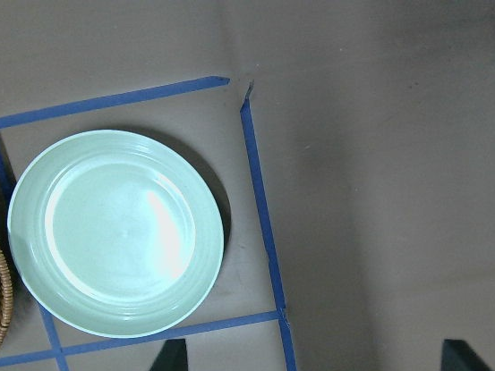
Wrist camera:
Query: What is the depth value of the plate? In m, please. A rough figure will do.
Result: 0.41 m
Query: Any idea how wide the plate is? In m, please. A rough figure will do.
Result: 0.20 m
